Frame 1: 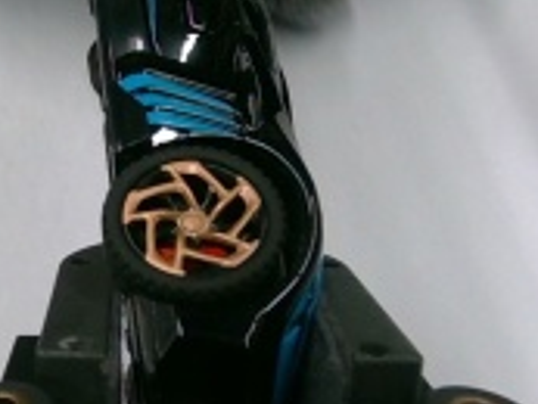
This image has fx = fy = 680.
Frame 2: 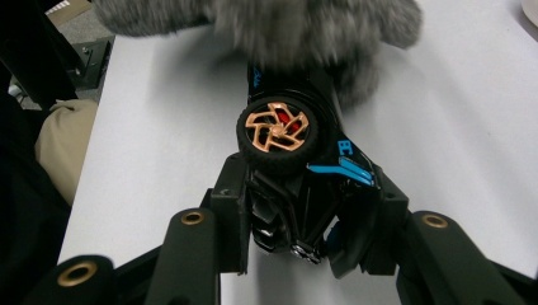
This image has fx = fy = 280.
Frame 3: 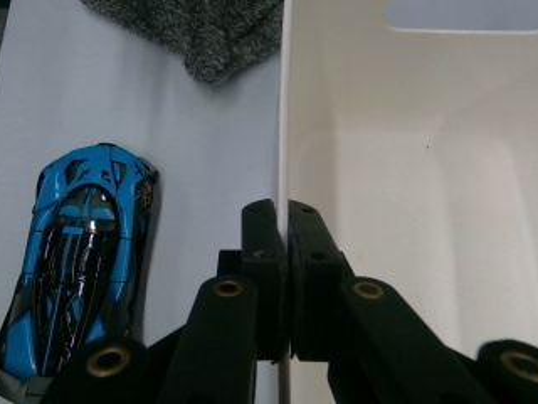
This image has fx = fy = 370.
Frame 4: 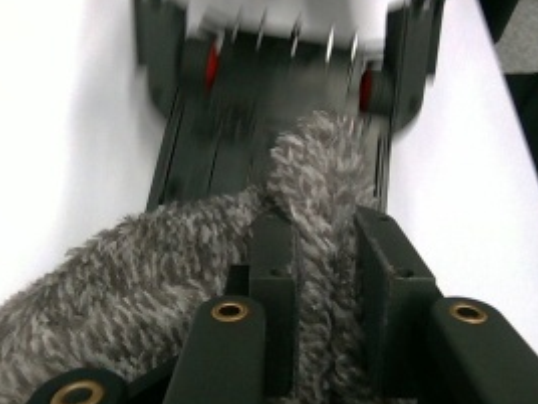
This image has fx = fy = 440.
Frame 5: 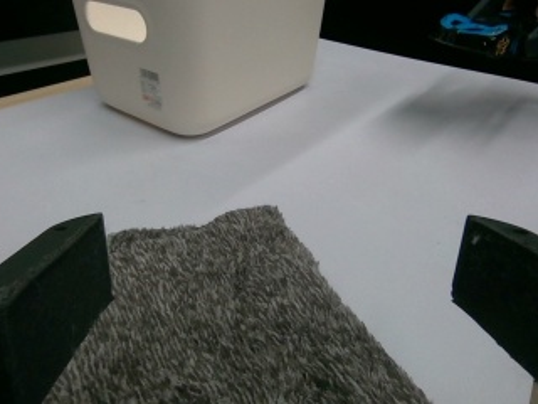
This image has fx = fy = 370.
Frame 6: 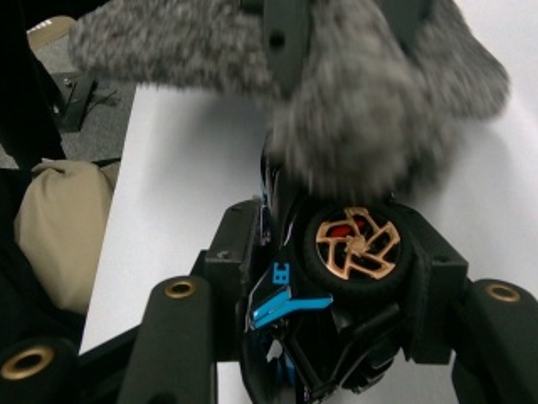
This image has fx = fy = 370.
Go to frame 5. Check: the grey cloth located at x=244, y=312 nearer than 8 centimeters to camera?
No.
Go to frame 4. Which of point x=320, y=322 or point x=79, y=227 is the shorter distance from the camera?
point x=320, y=322
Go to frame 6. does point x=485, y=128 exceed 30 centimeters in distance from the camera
No.
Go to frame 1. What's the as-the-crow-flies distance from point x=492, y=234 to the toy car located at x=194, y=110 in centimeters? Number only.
10.9
